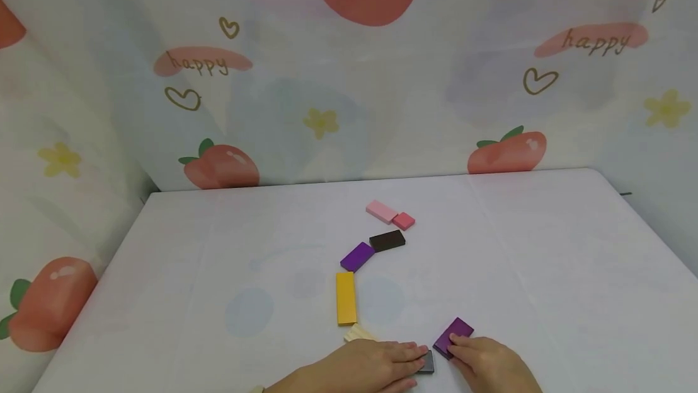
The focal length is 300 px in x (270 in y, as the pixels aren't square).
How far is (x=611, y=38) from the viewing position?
0.444m

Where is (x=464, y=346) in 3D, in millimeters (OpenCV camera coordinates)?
(148, 212, 386)

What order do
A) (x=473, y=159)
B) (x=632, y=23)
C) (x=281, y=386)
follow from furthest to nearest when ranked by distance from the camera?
(x=473, y=159)
(x=632, y=23)
(x=281, y=386)

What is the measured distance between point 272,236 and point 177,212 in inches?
9.48

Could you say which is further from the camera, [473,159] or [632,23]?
[473,159]

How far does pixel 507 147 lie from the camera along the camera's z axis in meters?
0.621

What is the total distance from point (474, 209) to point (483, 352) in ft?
1.057

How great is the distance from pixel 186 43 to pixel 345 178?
385mm

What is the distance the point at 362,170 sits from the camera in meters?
0.662

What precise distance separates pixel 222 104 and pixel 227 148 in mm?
117

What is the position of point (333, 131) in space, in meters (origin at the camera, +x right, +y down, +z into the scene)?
(-0.028, -0.134, 0.570)

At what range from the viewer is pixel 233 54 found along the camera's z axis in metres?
0.471

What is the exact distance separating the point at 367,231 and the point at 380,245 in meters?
0.039

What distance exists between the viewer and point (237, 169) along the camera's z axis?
67.0 cm

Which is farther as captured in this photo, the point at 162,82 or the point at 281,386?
the point at 162,82

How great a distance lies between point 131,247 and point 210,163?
0.235m

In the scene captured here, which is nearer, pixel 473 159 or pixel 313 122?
pixel 313 122

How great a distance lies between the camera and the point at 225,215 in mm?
647

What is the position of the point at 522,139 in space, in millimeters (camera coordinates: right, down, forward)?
(347, -126, 605)

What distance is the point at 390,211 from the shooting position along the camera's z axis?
0.599 m

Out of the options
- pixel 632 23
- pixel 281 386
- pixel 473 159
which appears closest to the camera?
pixel 281 386

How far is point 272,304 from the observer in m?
0.492

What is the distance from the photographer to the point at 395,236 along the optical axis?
561 mm
